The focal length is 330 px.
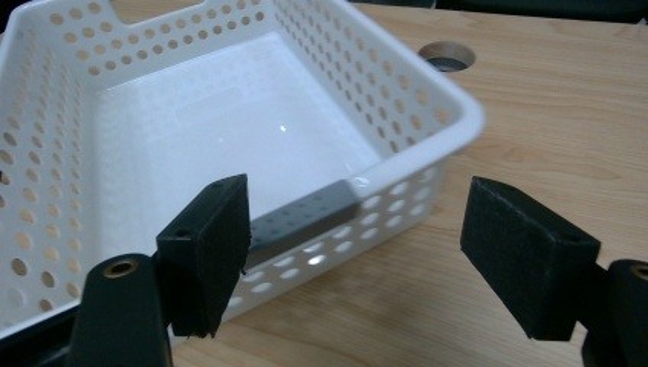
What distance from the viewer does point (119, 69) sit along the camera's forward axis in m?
0.303

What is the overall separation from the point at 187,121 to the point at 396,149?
17.5 centimetres

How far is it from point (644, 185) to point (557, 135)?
5.6 cm

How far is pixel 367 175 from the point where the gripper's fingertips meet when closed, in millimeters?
20

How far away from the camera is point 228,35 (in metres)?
0.324

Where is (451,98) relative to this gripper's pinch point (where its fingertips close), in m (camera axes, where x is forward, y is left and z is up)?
(0.035, -0.048, 0.044)

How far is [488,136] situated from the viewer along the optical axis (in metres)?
0.235

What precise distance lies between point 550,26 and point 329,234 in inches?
12.34

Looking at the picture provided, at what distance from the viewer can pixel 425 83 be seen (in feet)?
0.526

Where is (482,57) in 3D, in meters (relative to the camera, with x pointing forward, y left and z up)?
(0.292, -0.140, 0.111)

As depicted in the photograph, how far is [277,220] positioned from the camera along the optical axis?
10.2 centimetres

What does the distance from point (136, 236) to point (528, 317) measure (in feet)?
0.715

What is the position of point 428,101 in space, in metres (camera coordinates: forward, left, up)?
(0.163, -0.052, 0.040)

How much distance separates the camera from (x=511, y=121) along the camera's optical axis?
242mm

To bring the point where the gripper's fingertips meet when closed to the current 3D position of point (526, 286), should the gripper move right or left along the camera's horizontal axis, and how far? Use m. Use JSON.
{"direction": "right", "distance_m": 0.037}

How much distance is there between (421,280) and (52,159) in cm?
23.5

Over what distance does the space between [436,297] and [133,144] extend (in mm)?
249

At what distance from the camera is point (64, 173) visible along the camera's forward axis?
213 millimetres

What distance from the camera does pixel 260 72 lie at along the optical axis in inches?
11.94

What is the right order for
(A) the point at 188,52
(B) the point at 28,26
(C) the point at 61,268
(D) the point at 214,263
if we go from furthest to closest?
(A) the point at 188,52, (B) the point at 28,26, (C) the point at 61,268, (D) the point at 214,263

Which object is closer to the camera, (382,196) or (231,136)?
(382,196)

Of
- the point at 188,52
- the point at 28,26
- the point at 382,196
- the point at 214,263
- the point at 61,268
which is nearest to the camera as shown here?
the point at 214,263

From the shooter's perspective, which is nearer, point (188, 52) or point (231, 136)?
point (231, 136)

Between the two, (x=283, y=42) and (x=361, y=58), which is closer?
(x=361, y=58)

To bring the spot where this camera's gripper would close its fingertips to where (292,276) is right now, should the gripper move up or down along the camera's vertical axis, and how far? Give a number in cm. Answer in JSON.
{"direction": "down", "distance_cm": 4.0}

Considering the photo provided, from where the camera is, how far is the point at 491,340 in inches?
6.18

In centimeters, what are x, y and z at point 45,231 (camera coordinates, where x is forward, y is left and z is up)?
(17.2, 14.5, -2.5)
